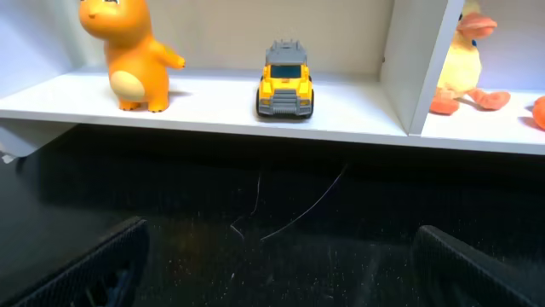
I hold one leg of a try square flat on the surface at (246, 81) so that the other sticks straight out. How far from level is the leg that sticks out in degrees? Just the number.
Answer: 90
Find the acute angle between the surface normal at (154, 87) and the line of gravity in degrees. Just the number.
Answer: 82
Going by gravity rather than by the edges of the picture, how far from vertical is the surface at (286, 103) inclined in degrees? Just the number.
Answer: 5
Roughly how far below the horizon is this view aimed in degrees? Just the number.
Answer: 34
